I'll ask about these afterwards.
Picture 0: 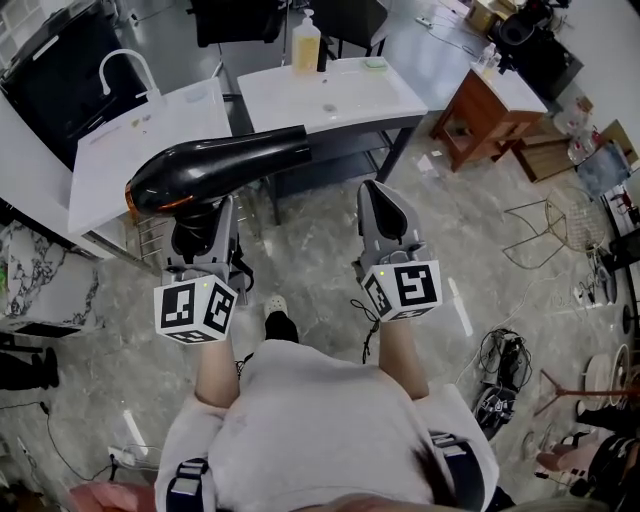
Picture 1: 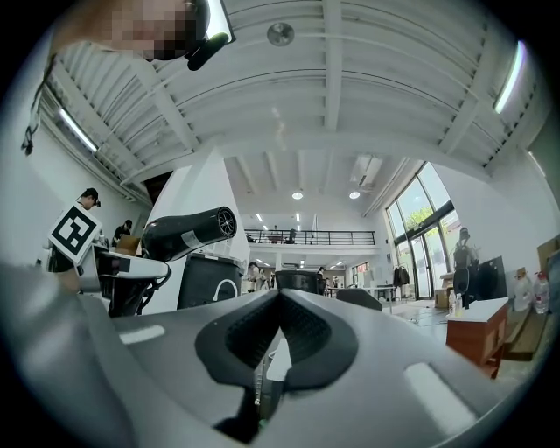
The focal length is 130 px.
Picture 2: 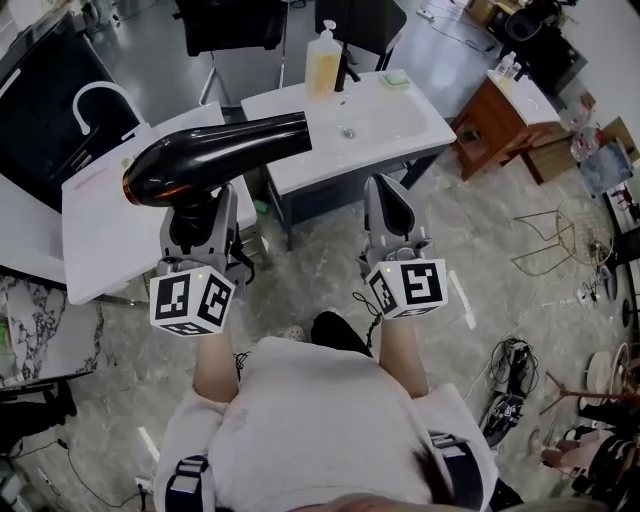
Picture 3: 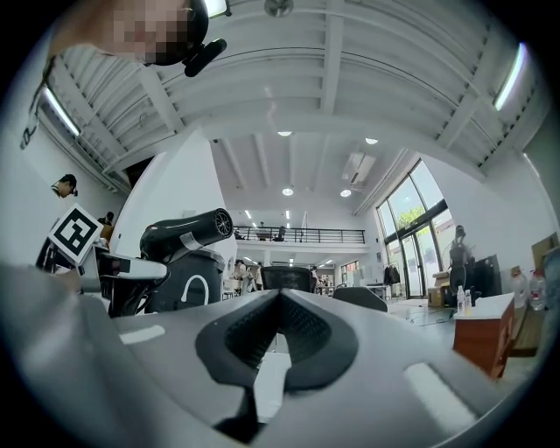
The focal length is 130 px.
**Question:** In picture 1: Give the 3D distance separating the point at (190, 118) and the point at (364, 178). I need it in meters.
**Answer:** 5.74 m.

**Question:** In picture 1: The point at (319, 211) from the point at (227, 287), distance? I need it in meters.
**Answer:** 6.42 m.

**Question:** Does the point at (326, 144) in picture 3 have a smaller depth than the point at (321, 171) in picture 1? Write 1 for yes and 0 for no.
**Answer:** 1

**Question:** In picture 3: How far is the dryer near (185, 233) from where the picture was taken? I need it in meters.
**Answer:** 0.16 m.

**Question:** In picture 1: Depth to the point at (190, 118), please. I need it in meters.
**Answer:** 1.30 m.

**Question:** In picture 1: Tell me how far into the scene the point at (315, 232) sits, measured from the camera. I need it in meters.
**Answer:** 6.76 m.

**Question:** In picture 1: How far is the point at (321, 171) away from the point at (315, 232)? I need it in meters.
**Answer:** 3.07 m.

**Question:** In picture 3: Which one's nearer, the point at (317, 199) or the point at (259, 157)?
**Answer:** The point at (259, 157).

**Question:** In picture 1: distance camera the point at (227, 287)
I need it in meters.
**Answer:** 1.13 m.

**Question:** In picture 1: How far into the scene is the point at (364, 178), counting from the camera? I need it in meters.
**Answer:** 4.67 m.

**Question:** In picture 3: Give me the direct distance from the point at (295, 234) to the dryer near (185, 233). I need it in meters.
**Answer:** 6.64 m.

